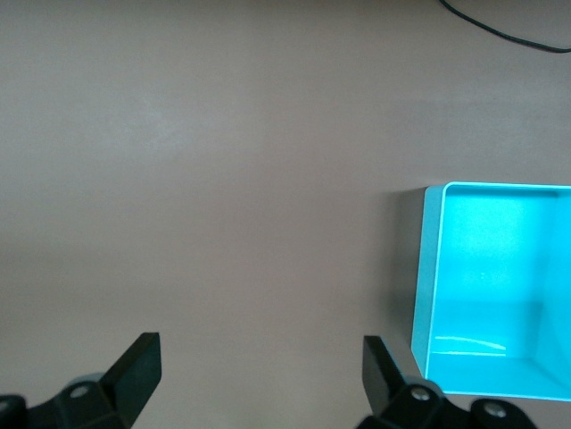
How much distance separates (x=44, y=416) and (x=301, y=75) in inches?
21.83

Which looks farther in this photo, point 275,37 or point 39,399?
point 39,399

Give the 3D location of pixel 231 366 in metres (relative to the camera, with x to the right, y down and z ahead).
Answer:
(-0.104, 0.279, 0.638)

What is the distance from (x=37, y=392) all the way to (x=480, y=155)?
0.920 m

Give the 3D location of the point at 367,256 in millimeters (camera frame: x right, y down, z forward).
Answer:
(138, 71, 601)

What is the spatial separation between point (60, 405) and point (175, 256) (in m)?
0.530

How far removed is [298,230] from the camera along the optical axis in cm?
59.9

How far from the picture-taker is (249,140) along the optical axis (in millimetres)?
582

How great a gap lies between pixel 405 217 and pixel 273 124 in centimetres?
27.4

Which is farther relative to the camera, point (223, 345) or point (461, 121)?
point (223, 345)

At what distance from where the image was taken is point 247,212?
1.961 ft

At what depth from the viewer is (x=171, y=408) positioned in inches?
25.74

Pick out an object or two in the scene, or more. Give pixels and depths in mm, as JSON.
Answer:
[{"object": "turquoise bin", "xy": [428, 268], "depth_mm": 543}]

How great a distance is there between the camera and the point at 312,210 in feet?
1.946

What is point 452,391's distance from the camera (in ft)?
1.716

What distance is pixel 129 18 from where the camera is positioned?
1.843 ft

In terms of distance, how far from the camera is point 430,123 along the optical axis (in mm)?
567

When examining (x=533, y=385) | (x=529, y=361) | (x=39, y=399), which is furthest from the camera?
(x=39, y=399)
